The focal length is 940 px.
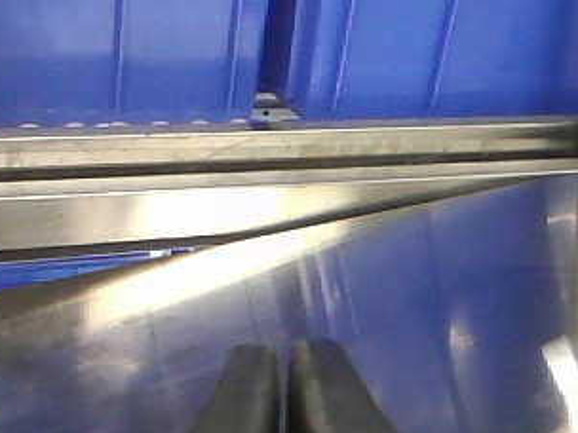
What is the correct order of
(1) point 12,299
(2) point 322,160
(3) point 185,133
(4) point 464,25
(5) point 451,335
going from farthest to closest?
(4) point 464,25 → (2) point 322,160 → (3) point 185,133 → (1) point 12,299 → (5) point 451,335

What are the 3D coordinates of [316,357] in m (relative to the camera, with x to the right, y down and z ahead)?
(0.003, 0.017, 0.115)

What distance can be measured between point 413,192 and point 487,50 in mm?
163

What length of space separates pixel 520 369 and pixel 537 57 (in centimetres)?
39.6

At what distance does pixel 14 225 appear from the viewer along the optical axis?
64.4 centimetres

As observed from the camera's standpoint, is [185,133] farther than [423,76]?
No

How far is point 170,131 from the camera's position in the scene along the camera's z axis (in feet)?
2.33

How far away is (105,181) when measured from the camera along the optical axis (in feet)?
2.21

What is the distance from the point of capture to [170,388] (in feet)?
1.80

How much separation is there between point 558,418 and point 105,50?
444 millimetres

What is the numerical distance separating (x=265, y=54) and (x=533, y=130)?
9.79 inches

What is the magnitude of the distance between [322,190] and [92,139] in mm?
180

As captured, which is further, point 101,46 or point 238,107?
point 238,107

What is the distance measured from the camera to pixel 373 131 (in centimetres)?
77.5

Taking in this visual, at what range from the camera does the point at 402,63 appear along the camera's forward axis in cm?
81.4

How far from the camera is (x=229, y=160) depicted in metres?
0.73

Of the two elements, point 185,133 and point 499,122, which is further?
point 499,122

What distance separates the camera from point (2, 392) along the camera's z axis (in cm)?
54.7

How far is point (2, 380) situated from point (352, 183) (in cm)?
31.0

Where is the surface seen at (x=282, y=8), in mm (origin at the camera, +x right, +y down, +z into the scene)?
(-6, -181, 808)

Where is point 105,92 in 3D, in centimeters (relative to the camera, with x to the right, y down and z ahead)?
(-15.1, -10.2, 76.5)

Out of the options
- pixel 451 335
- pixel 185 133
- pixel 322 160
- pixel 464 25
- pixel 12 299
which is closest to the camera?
pixel 451 335

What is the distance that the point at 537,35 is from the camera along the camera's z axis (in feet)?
2.80
